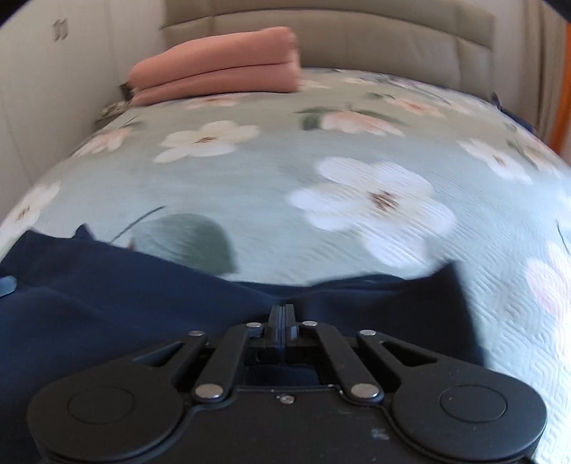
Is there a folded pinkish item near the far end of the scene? Yes, a folded pinkish item is visible near the far end.
Please report the distance between the lens and the bed at [285, 228]. Round it. Answer in a sentence. The scene depth at the bed at [285, 228] is 0.28 metres.
Depth of the grey headboard at [375, 39] from the viewer? Round it. Answer in a sentence. The camera's distance to the grey headboard at [375, 39] comes out to 0.98 metres.
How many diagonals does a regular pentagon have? A regular pentagon has five diagonals.
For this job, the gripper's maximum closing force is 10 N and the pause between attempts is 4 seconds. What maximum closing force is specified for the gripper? The maximum closing force specified for the gripper is 10 N.
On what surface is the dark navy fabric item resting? A bed with a floral cover
Looking at this photo, what's the depth of the point at [435, 214]? Round it. Answer in a sentence. As far as I can tell, the point at [435, 214] is 0.30 metres from the camera.
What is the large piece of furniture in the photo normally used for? Sleeping or resting
